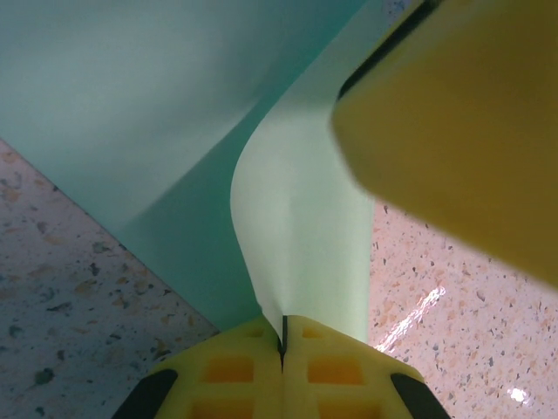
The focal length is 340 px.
Operator: What's the camera depth reading for pixel (394, 339)?
Robot: Its depth is about 4.5 in.
Operator: How far is pixel (40, 399) from me, looking through this camera?
Robot: Around 2.9 in.
Operator: Depth of pixel (307, 162) from the viewer?
Robot: About 3.7 in from the camera.
Operator: Of pixel (109, 241) and pixel (438, 76), which lies nearer to the camera?
Robot: Pixel (438, 76) is the nearer one.
Operator: Pixel (438, 76) is how far from pixel (307, 162)?
Robot: The distance is about 2.5 in.
Operator: Checking: how far is pixel (204, 309) from pixel (250, 129)?
Robot: Somewhere around 1.9 in.
